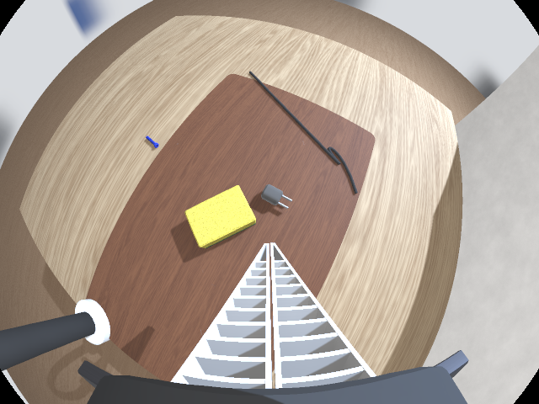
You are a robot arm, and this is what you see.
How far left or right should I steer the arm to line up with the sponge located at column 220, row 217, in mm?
65 millimetres to the left

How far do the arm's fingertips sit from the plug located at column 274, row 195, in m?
0.165 metres

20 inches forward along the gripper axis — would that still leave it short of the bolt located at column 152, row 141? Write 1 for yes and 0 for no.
0

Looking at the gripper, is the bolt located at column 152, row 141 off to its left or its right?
left

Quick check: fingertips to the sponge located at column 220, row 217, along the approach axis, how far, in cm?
13.4 centimetres

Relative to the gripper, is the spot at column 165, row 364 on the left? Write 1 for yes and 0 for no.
1

